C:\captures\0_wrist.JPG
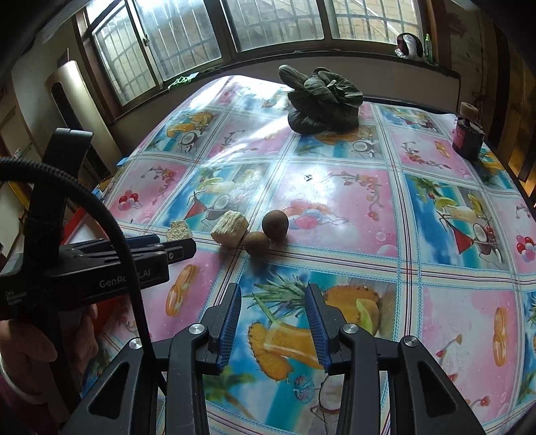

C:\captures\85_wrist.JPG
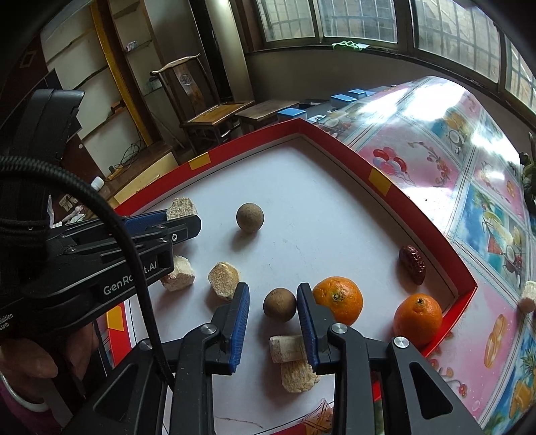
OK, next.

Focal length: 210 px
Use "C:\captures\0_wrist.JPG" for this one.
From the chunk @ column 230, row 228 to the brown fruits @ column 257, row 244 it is 0.028 meters.
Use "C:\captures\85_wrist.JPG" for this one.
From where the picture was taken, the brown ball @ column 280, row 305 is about 0.115 meters away.
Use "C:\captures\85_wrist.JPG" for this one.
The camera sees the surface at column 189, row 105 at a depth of 1.224 meters.
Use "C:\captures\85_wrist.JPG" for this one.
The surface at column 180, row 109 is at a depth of 1.212 meters.
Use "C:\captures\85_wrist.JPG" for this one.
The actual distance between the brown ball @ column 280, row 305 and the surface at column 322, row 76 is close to 1.537 meters.
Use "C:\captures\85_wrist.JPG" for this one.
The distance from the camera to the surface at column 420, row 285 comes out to 0.125 meters.
